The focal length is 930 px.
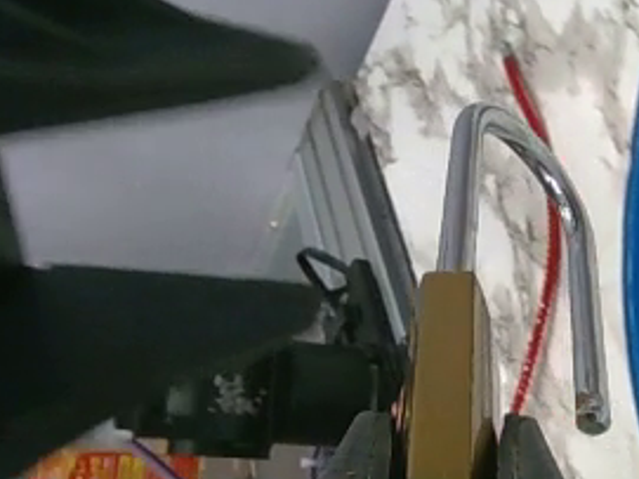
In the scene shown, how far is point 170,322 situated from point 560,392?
0.753 feet

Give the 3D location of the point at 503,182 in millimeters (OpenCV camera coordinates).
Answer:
(95, -29, 476)

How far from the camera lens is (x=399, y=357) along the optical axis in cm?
56.1

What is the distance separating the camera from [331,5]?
0.72 metres

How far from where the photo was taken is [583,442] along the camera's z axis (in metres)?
0.38

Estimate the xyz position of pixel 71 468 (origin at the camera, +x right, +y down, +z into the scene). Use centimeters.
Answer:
(-22.0, 20.8, 87.7)

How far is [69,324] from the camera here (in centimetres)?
22.5

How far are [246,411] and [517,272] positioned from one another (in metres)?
0.17

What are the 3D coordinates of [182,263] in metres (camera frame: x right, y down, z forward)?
(-0.119, 0.023, 0.868)

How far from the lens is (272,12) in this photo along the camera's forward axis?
71.9 cm

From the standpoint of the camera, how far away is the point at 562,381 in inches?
15.67

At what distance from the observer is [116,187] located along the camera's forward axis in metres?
0.81

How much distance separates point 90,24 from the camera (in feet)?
0.63

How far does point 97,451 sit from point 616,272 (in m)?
0.63

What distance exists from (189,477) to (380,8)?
0.48 metres

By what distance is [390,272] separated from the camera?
58.9cm

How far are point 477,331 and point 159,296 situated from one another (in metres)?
0.11
